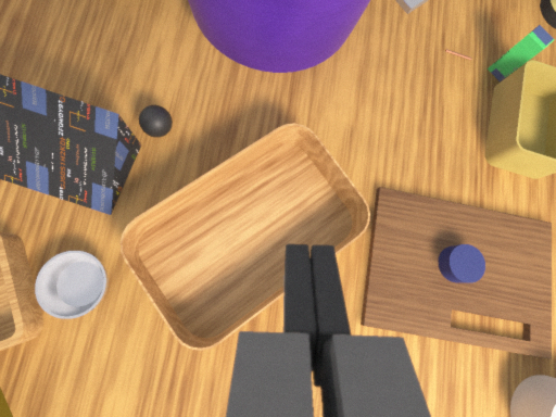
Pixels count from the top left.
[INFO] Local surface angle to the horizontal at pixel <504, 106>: 90 deg
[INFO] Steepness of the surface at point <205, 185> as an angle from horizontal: 89 deg
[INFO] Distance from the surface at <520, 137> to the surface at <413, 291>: 23 centimeters
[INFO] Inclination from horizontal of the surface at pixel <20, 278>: 90 deg
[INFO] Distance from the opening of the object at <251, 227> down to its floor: 5 centimeters
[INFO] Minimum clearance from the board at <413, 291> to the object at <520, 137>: 5 centimeters
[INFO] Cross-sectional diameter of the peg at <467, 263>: 4 centimeters
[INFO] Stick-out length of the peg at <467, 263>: 2 centimeters
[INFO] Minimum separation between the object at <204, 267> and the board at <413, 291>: 2 centimeters
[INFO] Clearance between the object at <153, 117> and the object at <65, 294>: 12 centimeters
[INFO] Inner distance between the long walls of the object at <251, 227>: 12 centimeters
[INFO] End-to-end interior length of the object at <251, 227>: 20 centimeters
